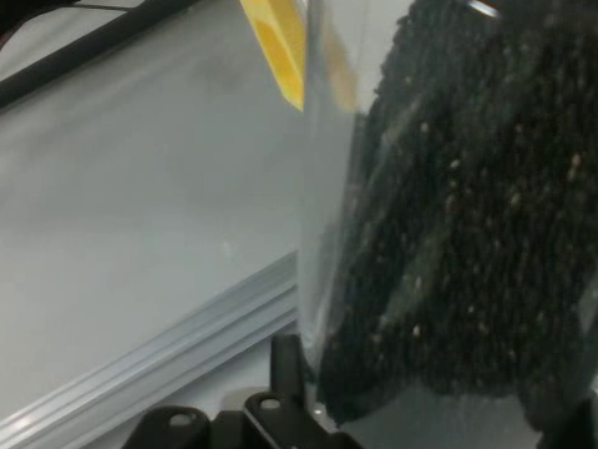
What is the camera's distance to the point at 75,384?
91.6 cm

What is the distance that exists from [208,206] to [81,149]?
0.359 metres

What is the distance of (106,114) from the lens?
57.86 inches

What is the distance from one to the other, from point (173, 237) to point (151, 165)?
0.212 m

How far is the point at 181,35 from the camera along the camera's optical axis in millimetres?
1629

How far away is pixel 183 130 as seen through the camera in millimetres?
1360

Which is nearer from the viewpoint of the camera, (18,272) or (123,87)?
(18,272)

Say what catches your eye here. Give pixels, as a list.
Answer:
- tube [484,183]

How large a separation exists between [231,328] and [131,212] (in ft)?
1.313

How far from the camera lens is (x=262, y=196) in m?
1.164

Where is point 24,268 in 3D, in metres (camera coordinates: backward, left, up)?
(-1.173, 0.429, -0.069)

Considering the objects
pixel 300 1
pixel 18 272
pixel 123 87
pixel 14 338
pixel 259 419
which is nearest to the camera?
pixel 259 419

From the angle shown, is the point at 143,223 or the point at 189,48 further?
the point at 189,48

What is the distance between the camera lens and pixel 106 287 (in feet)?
3.580

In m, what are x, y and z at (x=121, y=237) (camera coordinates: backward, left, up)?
(-1.175, 0.278, -0.021)

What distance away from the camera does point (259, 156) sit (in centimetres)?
124.4

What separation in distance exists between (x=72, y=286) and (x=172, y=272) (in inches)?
6.13

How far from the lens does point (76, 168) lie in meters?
1.354
